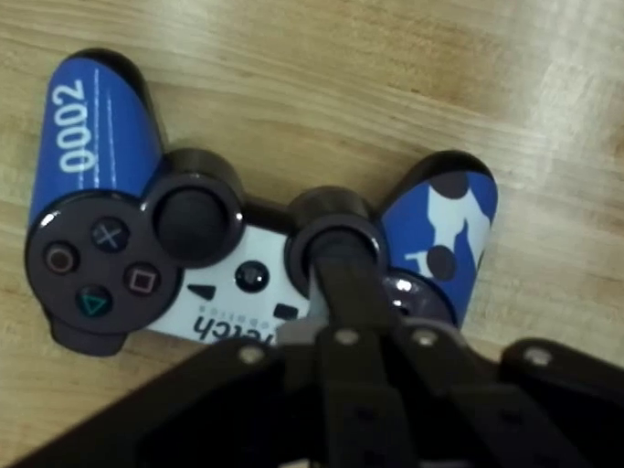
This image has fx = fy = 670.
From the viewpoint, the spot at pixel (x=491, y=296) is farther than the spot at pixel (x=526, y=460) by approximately 7 in.
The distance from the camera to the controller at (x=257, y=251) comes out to 8 in.
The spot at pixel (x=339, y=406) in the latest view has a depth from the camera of 4 in.
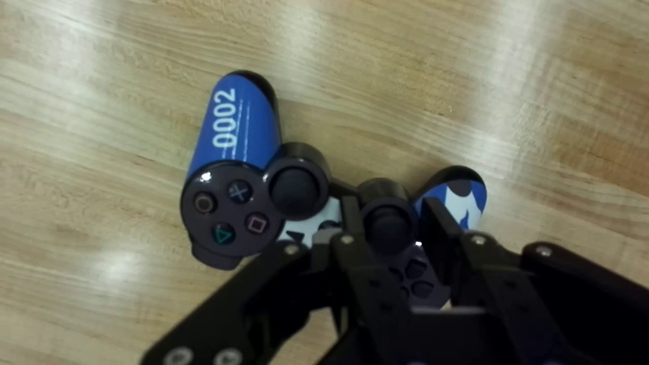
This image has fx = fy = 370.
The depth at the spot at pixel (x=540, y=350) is 3 in.
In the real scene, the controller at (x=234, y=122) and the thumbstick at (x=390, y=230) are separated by 3 in, point to point.
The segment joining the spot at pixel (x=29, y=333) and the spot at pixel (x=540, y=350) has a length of 11 in.
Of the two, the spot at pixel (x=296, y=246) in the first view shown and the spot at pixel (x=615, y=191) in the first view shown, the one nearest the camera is the spot at pixel (x=296, y=246) in the first view shown.
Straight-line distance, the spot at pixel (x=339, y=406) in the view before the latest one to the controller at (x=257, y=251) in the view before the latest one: 4 in.
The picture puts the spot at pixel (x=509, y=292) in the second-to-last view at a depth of 10 in.
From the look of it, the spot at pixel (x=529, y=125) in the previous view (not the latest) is 10 in from the camera.
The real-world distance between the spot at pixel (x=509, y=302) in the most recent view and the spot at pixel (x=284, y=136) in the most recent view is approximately 6 in.
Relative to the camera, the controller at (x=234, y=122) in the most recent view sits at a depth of 7 in.
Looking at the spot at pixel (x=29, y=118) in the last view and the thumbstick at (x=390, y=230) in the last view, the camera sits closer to the thumbstick at (x=390, y=230) in the last view.
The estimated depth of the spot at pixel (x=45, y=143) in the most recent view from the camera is 8 in.
